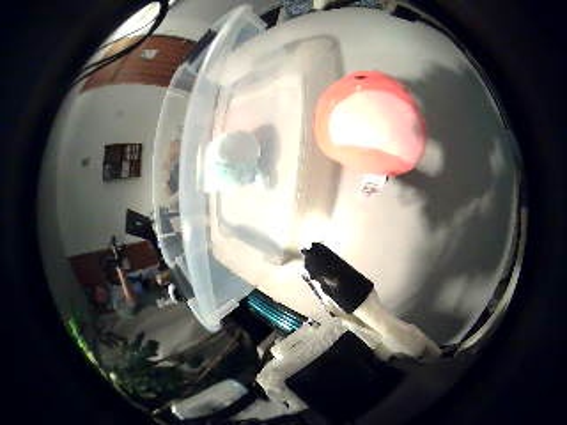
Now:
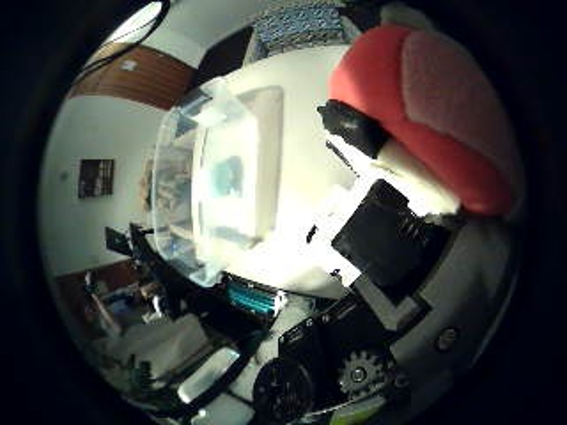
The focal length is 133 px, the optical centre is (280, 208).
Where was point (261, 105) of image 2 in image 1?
[304, 58]
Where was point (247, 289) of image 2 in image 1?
[269, 302]
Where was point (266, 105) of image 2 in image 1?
[311, 59]
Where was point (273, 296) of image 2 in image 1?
[301, 318]
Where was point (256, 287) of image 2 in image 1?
[280, 303]
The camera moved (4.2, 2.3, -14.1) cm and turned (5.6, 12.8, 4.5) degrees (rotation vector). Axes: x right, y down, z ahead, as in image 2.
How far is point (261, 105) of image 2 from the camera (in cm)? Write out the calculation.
Match in image 1: (304, 58)
Lens distortion: too large to triangulate
Estimated depth ≈ 34.8 cm
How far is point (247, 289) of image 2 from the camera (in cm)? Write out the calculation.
Match in image 1: (269, 302)
Lens distortion: too large to triangulate
Estimated depth ≈ 47.3 cm
